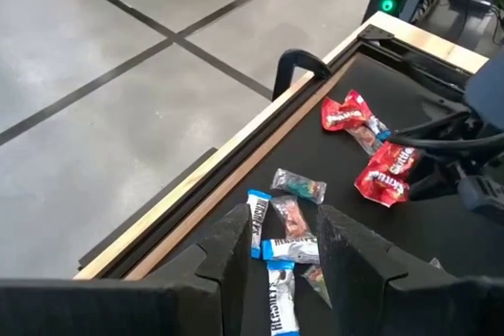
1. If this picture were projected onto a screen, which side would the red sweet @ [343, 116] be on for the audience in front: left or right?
right
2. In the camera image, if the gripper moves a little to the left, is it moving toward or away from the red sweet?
away from
